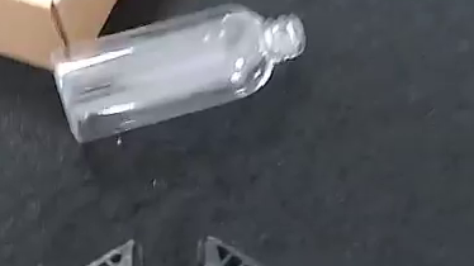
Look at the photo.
the uncapped bottle at (166,70) est. width:
4.3 centimeters
viewer distance to the uncapped bottle at (166,70):
24.7 centimeters
length of the uncapped bottle at (166,70):
11.6 centimeters
